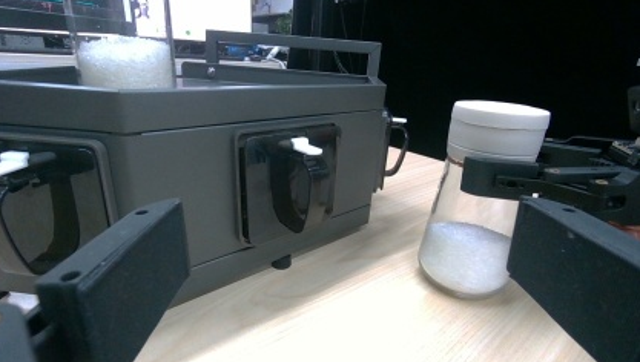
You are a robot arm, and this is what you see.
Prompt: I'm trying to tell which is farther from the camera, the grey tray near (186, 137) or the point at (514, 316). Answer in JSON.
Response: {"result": "point at (514, 316)"}

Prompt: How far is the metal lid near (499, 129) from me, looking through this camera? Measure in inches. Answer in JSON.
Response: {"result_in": 7.1}

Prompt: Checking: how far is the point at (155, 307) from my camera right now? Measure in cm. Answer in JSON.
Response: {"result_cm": 8.0}

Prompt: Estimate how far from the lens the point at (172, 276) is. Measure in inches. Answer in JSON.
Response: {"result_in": 3.5}

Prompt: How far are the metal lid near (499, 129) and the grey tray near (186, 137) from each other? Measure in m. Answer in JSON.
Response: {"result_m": 0.167}

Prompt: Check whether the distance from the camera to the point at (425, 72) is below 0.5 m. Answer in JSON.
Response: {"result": false}

